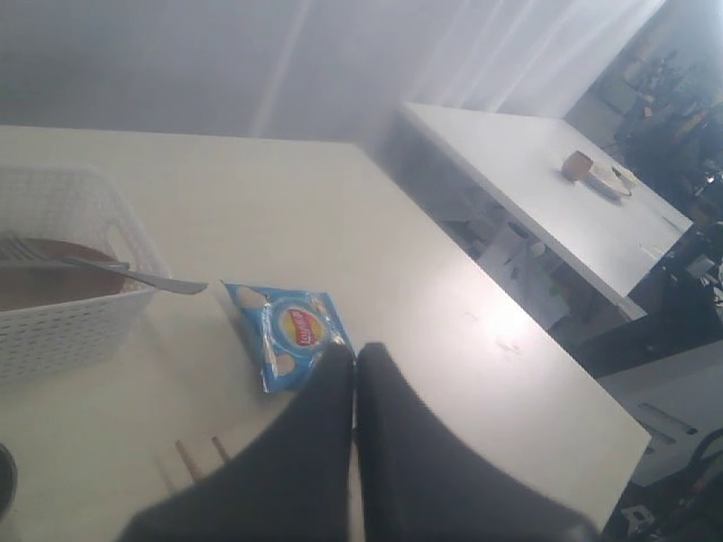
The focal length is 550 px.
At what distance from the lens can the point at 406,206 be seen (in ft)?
3.303

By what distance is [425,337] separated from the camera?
71.9 cm

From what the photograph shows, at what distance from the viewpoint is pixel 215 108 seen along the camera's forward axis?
1.083 meters

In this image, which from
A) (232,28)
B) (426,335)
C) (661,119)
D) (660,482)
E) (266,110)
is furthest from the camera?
(661,119)

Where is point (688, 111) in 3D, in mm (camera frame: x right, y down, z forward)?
(1586, -654, 2716)

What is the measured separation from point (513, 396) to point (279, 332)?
0.344 metres

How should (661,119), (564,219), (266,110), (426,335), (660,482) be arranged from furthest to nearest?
(661,119) → (660,482) → (564,219) → (266,110) → (426,335)

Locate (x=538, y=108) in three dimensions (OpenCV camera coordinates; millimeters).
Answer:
(734, -568, 2306)

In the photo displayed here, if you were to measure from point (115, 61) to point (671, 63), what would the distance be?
274.7 cm

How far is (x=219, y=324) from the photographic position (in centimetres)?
55.7

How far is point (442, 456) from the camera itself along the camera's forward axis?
0.073 meters

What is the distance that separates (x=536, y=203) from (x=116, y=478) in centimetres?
122.7

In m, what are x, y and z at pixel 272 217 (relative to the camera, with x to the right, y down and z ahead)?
(-0.119, -0.040, 0.756)

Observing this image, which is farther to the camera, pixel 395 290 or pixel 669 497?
pixel 669 497

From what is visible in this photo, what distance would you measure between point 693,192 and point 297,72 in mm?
2233

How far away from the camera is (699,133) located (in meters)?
2.689

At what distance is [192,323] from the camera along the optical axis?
0.540 m

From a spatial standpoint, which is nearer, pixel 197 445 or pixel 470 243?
pixel 197 445

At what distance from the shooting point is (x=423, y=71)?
1495 mm

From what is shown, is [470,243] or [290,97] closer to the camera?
[290,97]

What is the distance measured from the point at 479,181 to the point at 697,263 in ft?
2.416

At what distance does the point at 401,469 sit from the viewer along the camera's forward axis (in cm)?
6.9

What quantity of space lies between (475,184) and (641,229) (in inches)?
24.82
